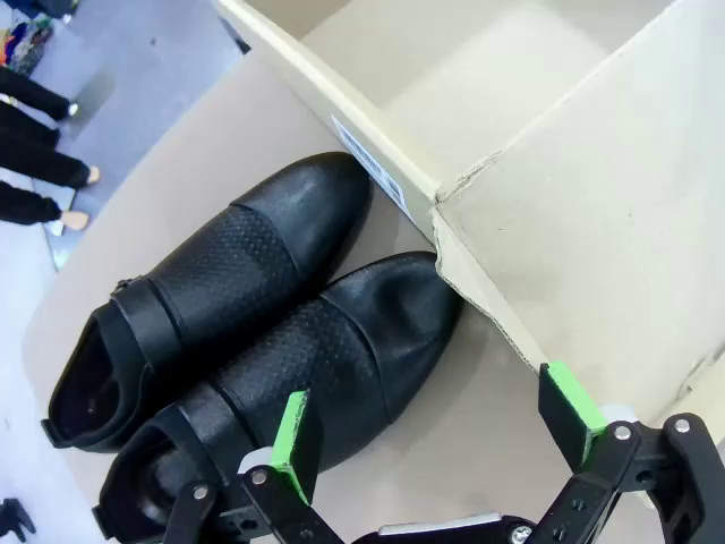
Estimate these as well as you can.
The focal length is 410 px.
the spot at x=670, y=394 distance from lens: 8.2 in
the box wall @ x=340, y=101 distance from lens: 5.8 in
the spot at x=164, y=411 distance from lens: 7.4 in
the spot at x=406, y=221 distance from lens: 10.2 in
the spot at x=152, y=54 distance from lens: 61.6 in
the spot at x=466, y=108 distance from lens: 10.2 in
